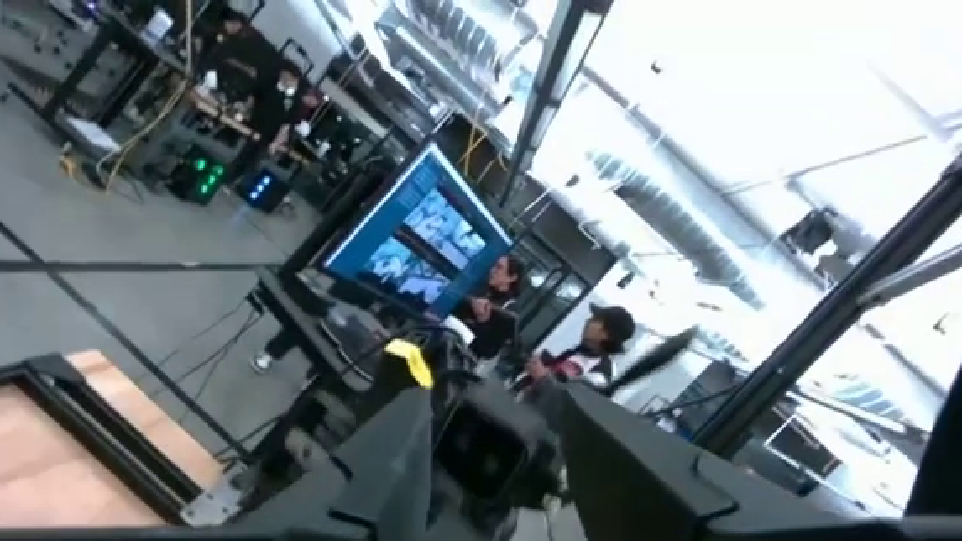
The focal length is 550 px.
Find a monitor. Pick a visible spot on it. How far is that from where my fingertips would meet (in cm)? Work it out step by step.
Where the fingertips would meet: pixel (491, 403), depth ~ 11.0 cm
Monitor: pixel (423, 246), depth ~ 153.9 cm
Forward = object depth - fingertip depth = 153.9 - 11.0 = 142.9 cm
Right of the fingertips ~ -5.8 cm
Down from the fingertips ~ -19.3 cm
Straight-line distance = sqrt(forward**2 + right**2 + down**2) = sqrt(142.9**2 + (-5.8)**2 + (-19.3)**2) = 144.3 cm
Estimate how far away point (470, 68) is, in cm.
480.2
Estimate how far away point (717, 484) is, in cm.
6.5
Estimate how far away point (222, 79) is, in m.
4.49
